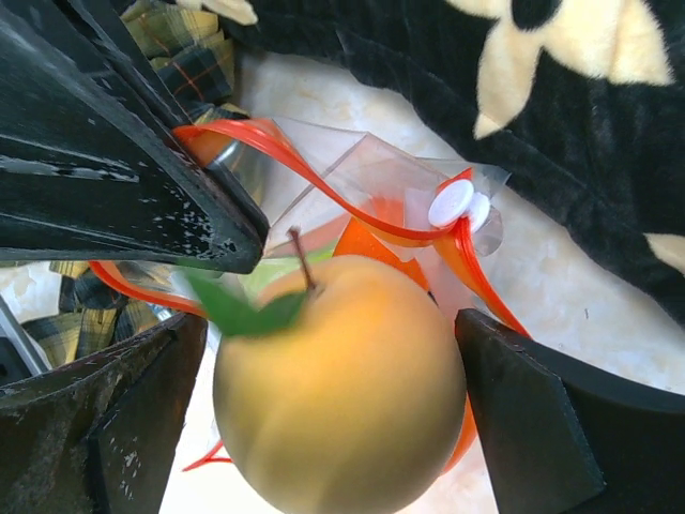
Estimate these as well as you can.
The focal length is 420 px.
**Question:** What's the camera's distance to the yellow-orange fruit seen at <343, 407>? A rough figure will do. Tell me briefly.
**Answer:** 11 centimetres, roughly.

**Question:** In three-dimensional space, how far apart are the yellow-orange fruit seen at <343, 407> and point <533, 24>? A rough figure will do. Tell me briefly.
**Answer:** Roughly 23 centimetres.

**Question:** Looking at this photo, what's the depth of point <370, 313>? A rough figure will do. Tell me briefly.
**Answer:** 12 centimetres, roughly.

**Question:** is point <6, 223> more distant from the lens than point <533, 24>
Reply YES or NO.
**Answer:** NO

